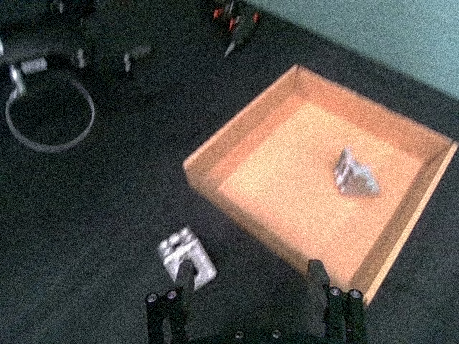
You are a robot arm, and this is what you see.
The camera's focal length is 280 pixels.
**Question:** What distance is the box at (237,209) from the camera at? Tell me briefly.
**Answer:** Estimated at 26.2 centimeters.

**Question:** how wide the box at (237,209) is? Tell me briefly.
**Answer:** About 20.2 centimeters, judging by the image.

